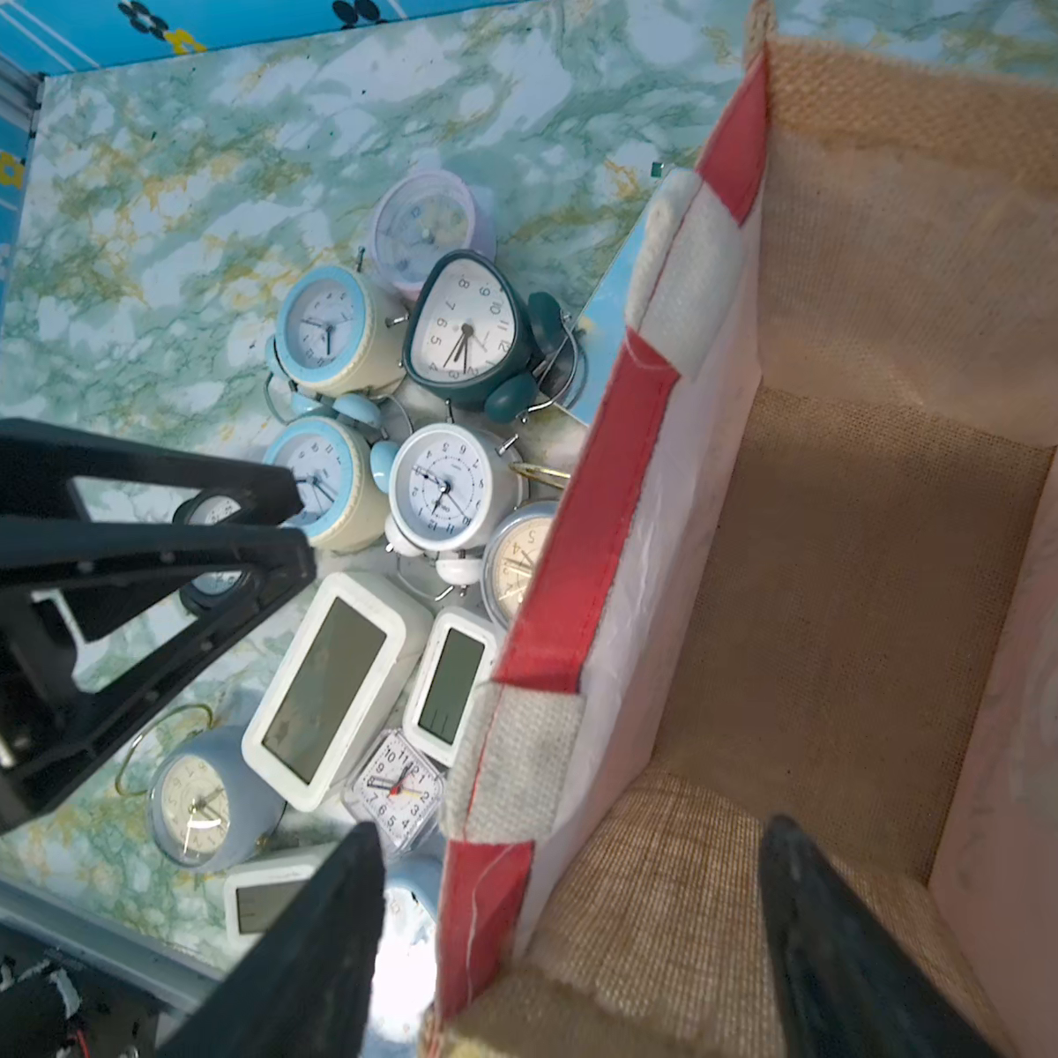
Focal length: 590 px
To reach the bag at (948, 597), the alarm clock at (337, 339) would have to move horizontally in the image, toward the right.
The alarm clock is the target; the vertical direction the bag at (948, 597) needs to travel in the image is up.
